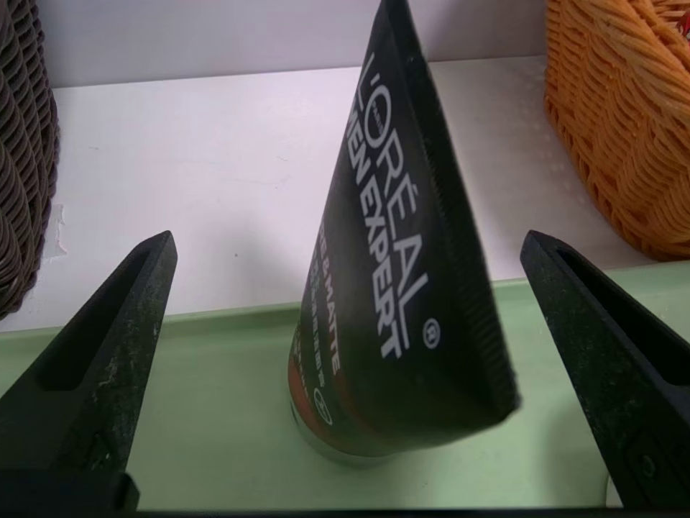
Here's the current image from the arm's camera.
The real-world distance between the tube at [399, 287] and the green tray at [212, 432] is approximately 0.122 m.
From where the picture was taken, the green tray at [212, 432] is about 0.162 m away.
Comparing the tube at [399, 287] and point [557, 486], the more distant object is point [557, 486].
Point [395, 81] appears at a camera distance of 0.073 m.
The range from the camera to point [169, 440] is 0.159 m.
Point [517, 437] and point [169, 440] are 0.123 m apart.
Taking depth into account, point [395, 81] and point [659, 239] are 0.188 m apart.
As far as I can tell, point [80, 389] is 0.070 m from the camera.
